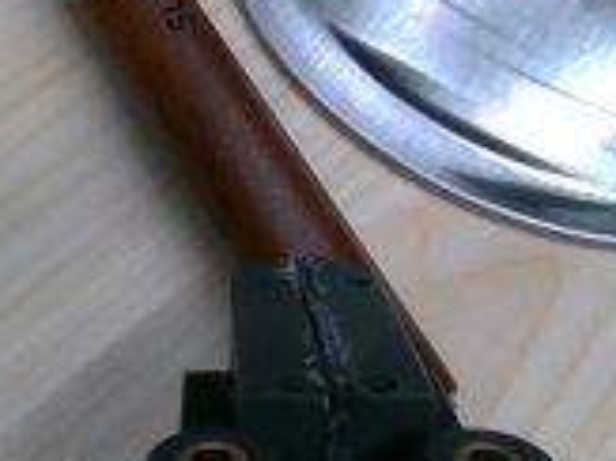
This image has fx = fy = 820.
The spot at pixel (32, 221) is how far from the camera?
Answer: It's roughly 0.13 metres from the lens.
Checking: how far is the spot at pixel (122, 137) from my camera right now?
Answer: The spot at pixel (122, 137) sits about 0.14 metres away.
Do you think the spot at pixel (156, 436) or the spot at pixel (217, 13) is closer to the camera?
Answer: Looks like the spot at pixel (156, 436).
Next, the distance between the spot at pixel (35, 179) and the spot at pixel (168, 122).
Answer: Somewhere around 0.03 metres.
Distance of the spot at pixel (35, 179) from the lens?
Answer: It's about 0.13 metres away.
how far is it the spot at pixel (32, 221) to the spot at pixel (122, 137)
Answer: Roughly 0.02 metres in a straight line.
